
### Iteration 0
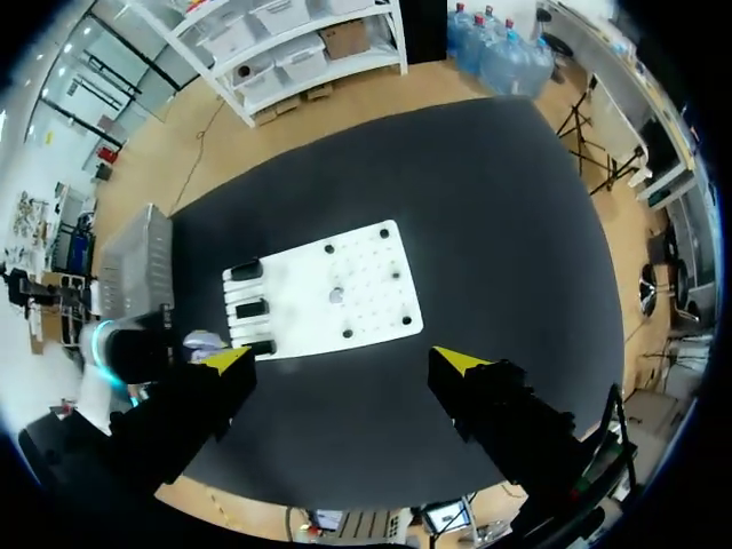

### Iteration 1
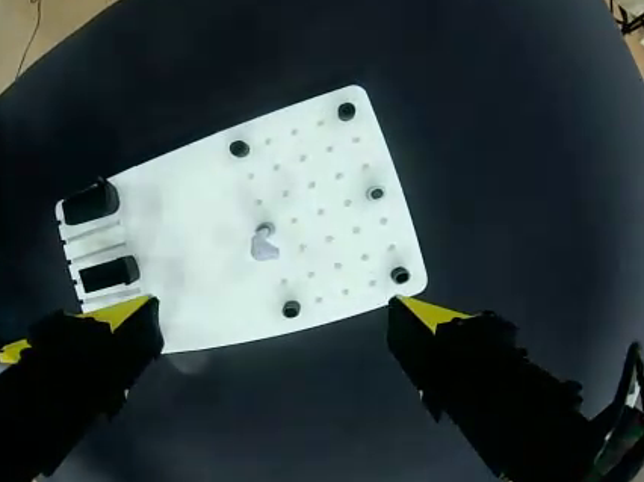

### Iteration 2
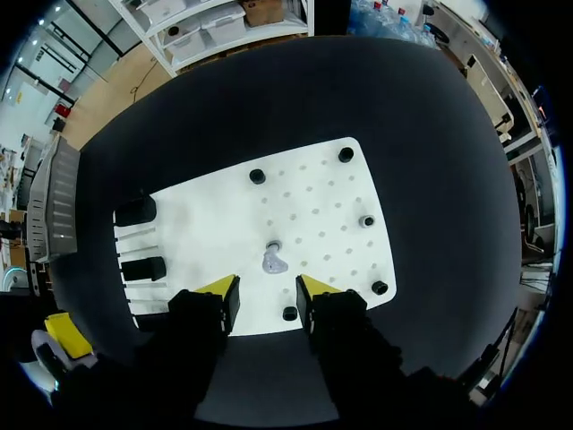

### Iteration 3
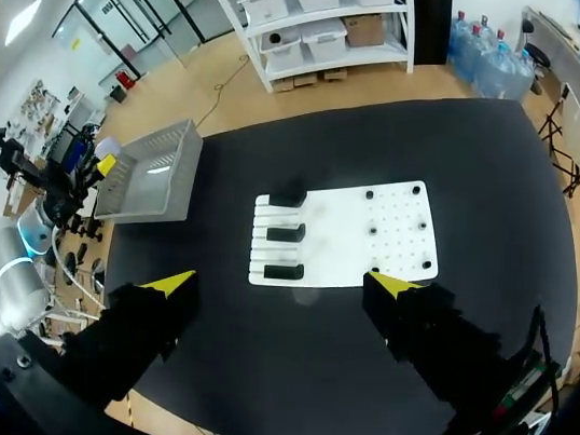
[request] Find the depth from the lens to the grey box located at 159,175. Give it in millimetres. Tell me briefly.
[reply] That's 540 mm.
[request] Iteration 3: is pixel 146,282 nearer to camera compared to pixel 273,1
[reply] Yes
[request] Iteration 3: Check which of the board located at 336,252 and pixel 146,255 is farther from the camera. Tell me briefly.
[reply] It would be pixel 146,255.
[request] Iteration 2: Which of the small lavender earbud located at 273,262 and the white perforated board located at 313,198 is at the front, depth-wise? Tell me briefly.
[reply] Looks like the small lavender earbud.
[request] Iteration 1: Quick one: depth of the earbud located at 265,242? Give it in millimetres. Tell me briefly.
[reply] Its depth is about 195 mm.
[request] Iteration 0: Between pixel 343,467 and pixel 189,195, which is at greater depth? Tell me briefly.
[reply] Pixel 189,195, I'd say.
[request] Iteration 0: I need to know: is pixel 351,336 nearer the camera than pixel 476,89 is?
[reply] Yes
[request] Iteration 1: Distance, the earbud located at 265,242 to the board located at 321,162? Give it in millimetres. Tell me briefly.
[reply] Straight line: 69 mm.
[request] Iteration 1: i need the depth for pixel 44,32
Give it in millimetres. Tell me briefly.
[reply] Depth: 896 mm.
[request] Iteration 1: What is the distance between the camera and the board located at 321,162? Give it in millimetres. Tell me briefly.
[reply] 217 mm, roughly.
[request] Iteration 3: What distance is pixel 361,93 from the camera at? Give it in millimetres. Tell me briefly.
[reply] 1368 mm.
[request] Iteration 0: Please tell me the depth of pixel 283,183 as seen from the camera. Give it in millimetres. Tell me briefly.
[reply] Roughly 390 mm from the viewpoint.
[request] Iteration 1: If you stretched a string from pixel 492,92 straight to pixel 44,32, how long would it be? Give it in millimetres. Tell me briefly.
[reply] Straight line: 1929 mm.
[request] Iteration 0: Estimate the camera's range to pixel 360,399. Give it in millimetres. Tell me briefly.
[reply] The depth is 305 mm.
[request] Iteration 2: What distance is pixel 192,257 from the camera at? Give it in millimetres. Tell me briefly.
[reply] Looks like 162 mm.
